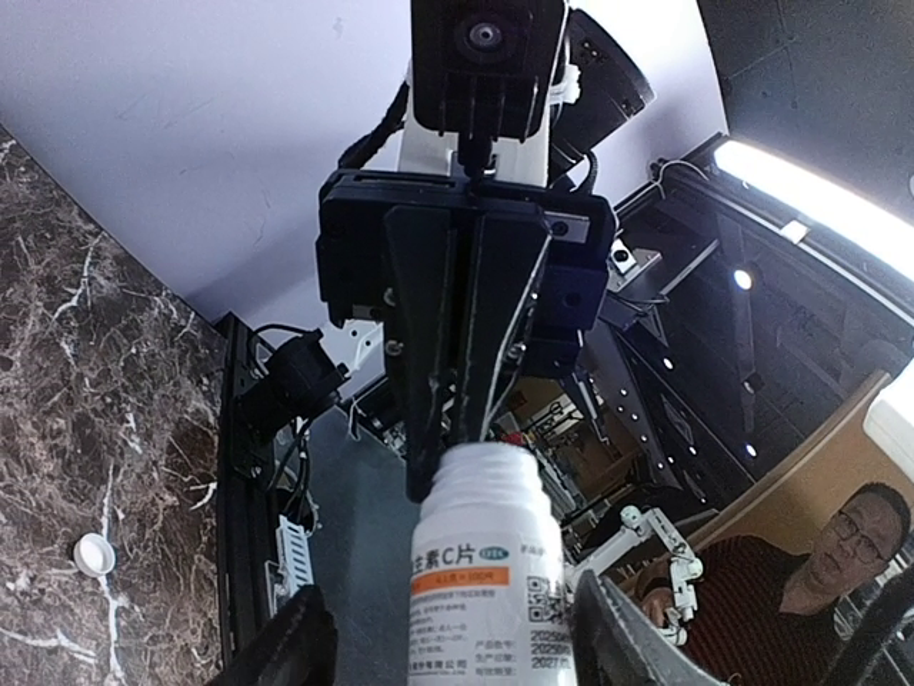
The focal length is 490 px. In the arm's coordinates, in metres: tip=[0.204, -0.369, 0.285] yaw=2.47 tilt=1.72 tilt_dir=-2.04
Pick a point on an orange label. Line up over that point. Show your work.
Orange label: at (480, 575)
Spot straight below the gripper: (456, 604)
Error right in the image ≈ -0.009 m (measured in the arm's xy plane; from this camera angle, the point appears right of the landing spot)
Error up in the image ≈ -0.008 m (measured in the arm's xy plane; from this camera angle, the point appears above the landing spot)
Image right, in the arm's axes = (cos(yaw), sin(yaw)) = (cos(2.47), sin(2.47)) = (-0.783, 0.622)
Image up, in the arm's axes = (-sin(yaw), cos(yaw)) = (-0.622, -0.783)
Move = error right · image right + error up · image up = -0.009 · (-0.783, 0.622) + (-0.008) · (-0.622, -0.783) = (0.012, 0.001) m
Target = tip + move = (0.204, -0.369) + (0.012, 0.001) = (0.216, -0.368) m
Distance to move = √(0.012² + 0.001²) = 0.012 m
Already lined up (within 0.02 m)? 0.012 < 0.02, so yes
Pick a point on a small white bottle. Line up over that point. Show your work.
Small white bottle: at (487, 606)
Spot straight below the gripper: (456, 604)
Error right in the image ≈ -0.005 m (measured in the arm's xy plane; from this camera angle, the point appears right of the landing spot)
Error up in the image ≈ -0.013 m
Image right, in the arm's axes = (cos(yaw), sin(yaw)) = (cos(2.47), sin(2.47)) = (-0.783, 0.622)
Image up, in the arm's axes = (-sin(yaw), cos(yaw)) = (-0.622, -0.783)
Move = error right · image right + error up · image up = -0.005 · (-0.783, 0.622) + (-0.013) · (-0.622, -0.783) = (0.012, 0.007) m
Target = tip + move = (0.204, -0.369) + (0.012, 0.007) = (0.216, -0.362) m
Distance to move = √(0.012² + 0.007²) = 0.014 m
Already lined up (within 0.02 m)? 0.014 < 0.02, so yes
